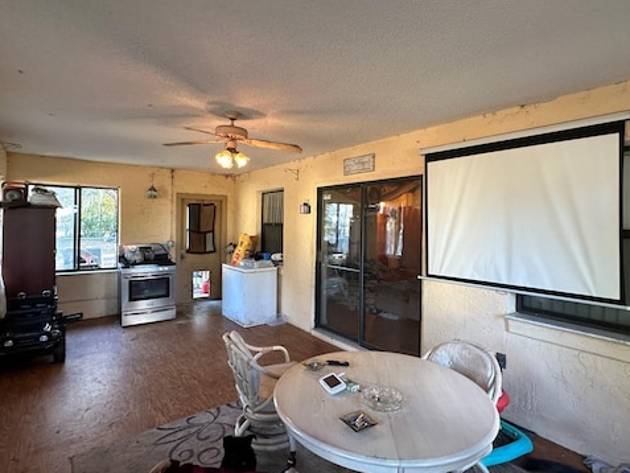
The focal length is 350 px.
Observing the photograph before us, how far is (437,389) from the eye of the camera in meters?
1.88

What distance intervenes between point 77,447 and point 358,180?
3.47m

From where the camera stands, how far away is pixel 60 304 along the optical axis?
5.46 meters

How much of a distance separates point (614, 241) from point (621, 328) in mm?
639

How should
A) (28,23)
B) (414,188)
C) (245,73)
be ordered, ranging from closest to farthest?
(28,23) → (245,73) → (414,188)

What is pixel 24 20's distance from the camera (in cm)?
165

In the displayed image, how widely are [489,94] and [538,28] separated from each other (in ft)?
2.85

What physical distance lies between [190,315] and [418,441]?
5.15m

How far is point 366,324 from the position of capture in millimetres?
4274

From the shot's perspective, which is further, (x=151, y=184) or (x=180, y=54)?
(x=151, y=184)

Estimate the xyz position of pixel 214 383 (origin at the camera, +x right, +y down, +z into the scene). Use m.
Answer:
(-0.97, 1.43, 3.48)

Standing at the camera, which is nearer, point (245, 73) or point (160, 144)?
point (245, 73)

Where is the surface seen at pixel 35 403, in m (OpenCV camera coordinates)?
(-2.37, 1.41, 3.08)

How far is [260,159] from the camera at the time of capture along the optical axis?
5277 mm

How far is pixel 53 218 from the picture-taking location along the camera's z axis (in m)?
4.07

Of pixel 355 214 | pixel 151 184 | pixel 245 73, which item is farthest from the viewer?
pixel 151 184

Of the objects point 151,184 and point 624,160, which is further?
point 151,184

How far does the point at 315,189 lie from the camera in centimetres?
485

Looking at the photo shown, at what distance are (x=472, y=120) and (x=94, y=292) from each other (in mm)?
5900

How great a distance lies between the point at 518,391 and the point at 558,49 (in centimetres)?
241

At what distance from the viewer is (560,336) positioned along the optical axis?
8.13 ft

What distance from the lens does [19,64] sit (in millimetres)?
2124

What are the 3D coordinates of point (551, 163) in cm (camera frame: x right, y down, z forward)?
(171, -53, 245)
